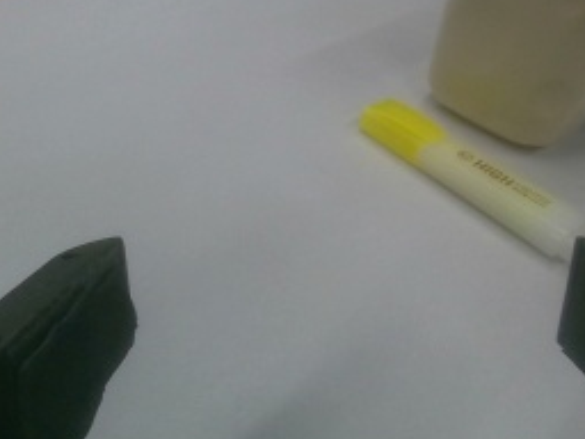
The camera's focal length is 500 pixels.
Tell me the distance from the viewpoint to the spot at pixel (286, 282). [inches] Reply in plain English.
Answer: From where the picture was taken, the spot at pixel (286, 282) is about 7.4in away.
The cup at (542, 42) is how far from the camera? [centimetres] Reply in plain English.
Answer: The cup at (542, 42) lies at roughly 21.8cm from the camera.
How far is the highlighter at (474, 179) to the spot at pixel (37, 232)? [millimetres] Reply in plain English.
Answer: Measured in 3D, the distance from the highlighter at (474, 179) to the spot at pixel (37, 232) is 185mm.
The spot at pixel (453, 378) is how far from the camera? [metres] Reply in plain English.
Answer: Along the camera's viewing axis, the spot at pixel (453, 378) is 0.164m out.
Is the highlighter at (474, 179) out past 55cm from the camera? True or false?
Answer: False
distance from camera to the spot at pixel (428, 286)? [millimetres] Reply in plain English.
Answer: Along the camera's viewing axis, the spot at pixel (428, 286) is 191mm out.
